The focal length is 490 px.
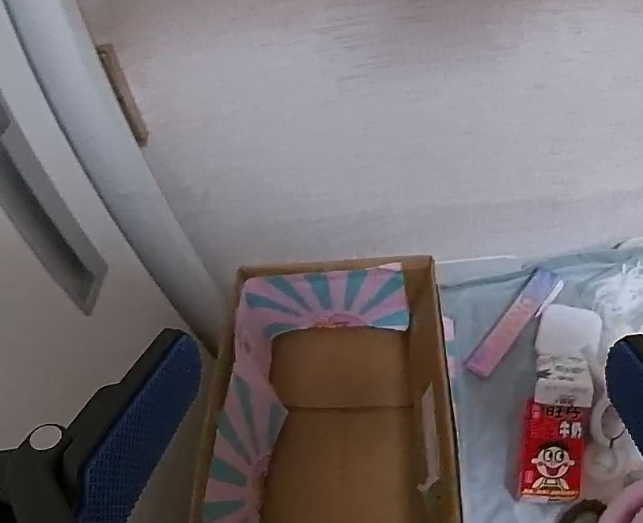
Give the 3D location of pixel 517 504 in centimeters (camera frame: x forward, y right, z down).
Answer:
(34.7, 15.5, 20.7)

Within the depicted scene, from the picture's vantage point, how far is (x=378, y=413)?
43.5 centimetres

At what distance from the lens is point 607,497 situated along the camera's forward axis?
1.065 ft

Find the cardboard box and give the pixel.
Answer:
[445,513]

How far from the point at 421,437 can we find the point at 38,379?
31.3cm

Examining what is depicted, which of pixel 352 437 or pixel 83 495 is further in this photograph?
pixel 352 437

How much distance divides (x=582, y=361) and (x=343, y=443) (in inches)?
9.32

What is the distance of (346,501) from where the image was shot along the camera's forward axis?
0.38m

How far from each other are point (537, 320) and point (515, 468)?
0.522ft

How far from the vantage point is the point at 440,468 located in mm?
321

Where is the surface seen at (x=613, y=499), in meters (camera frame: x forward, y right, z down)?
(0.320, 0.235, 0.208)

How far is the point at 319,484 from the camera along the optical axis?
0.40 m

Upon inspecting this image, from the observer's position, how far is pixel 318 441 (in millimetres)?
429

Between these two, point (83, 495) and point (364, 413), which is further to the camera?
point (364, 413)

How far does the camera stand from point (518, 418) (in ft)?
1.31

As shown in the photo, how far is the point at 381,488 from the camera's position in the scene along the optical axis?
38.5 cm

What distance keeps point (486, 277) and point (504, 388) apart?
13.5cm
